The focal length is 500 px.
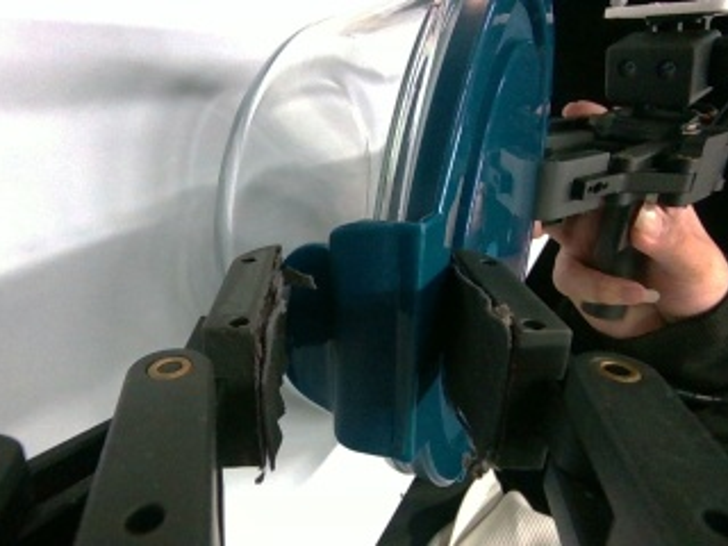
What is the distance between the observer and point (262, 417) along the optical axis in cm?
7.6

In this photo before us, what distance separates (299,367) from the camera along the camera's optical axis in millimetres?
108

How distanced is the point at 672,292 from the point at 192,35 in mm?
275

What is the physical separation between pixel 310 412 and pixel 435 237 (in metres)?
0.114

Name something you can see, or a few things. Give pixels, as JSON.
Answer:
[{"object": "clear bowl", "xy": [315, 149]}]

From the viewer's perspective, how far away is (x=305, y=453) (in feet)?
0.586

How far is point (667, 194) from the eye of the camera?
234 millimetres

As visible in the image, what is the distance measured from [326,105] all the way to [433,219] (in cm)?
14.4

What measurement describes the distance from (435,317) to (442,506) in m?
0.259

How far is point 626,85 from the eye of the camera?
0.828 ft

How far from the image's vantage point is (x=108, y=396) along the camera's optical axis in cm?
12.7

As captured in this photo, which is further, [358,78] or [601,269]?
[601,269]

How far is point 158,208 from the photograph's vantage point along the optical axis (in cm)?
15.6

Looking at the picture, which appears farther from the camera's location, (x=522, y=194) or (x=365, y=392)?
(x=522, y=194)

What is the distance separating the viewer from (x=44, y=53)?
0.454 ft

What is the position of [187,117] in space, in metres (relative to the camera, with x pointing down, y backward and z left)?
(-0.058, -0.178, 0.066)

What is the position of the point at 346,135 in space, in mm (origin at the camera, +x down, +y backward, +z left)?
(-64, -230, 8)

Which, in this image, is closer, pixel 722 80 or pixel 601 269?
pixel 722 80
